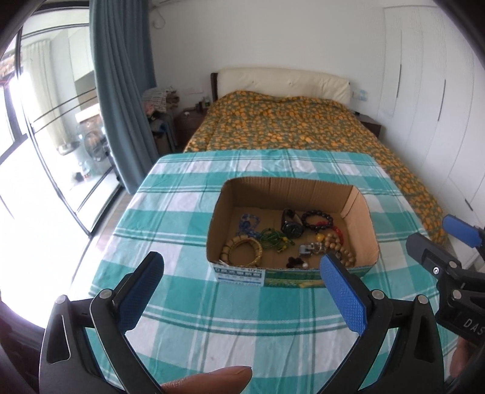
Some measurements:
Give the position of the black watch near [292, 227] in the camera frame (x forward, y left, z up), in cm.

(37.0, -10.4, -5.5)

